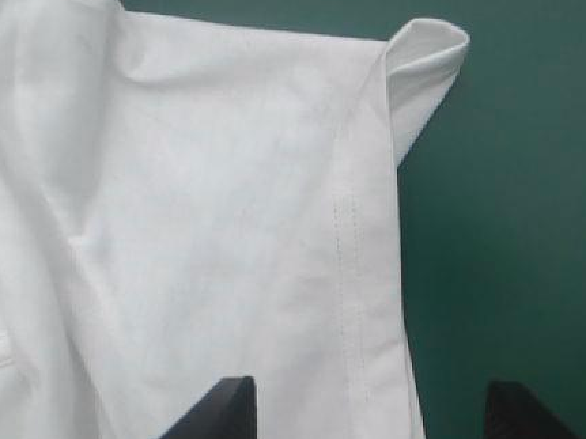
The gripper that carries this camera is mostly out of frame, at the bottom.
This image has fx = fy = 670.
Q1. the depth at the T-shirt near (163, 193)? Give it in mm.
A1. From where the picture was taken, the T-shirt is about 240 millimeters away.

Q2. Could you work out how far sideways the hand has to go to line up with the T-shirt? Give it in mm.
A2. I need to move sideways to line up with the T-shirt, and the move is 73 millimeters to the left.

